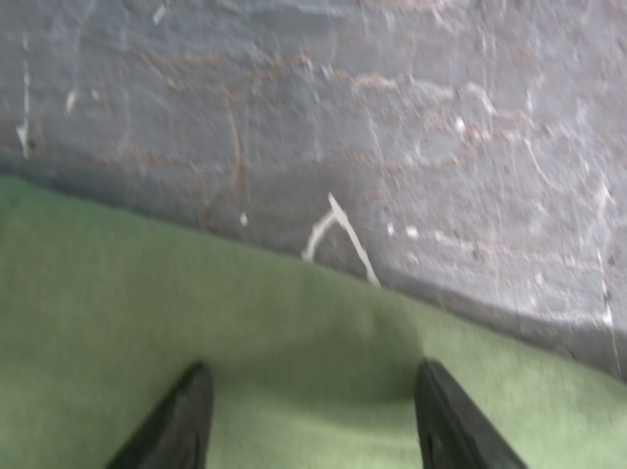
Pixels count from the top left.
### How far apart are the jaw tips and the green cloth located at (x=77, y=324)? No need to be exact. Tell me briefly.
2 inches in a straight line.

